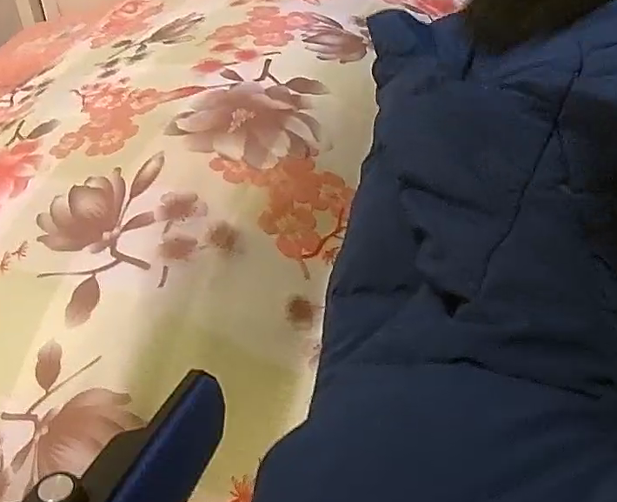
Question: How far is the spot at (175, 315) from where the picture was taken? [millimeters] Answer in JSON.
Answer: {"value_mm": 199}

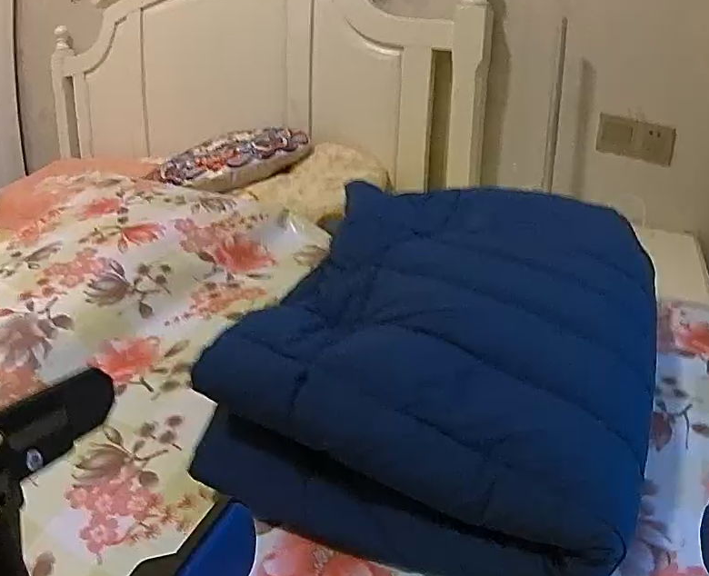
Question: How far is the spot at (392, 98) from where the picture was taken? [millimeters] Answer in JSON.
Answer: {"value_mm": 1307}

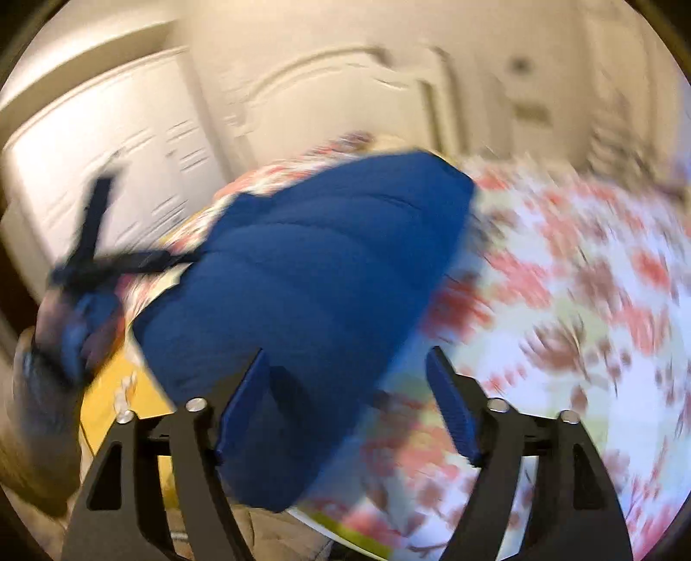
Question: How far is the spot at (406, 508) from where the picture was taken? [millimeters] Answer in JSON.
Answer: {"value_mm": 118}

